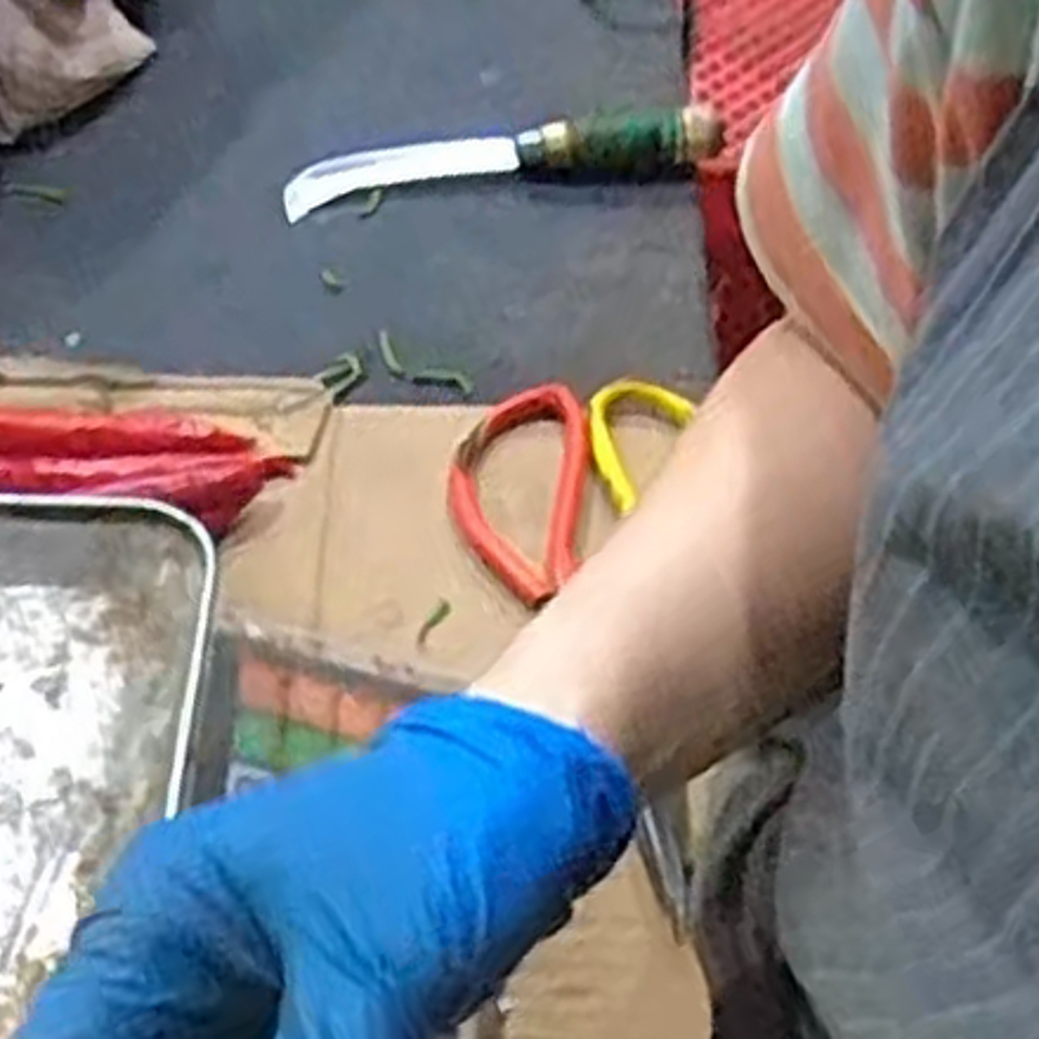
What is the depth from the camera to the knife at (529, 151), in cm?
70.9
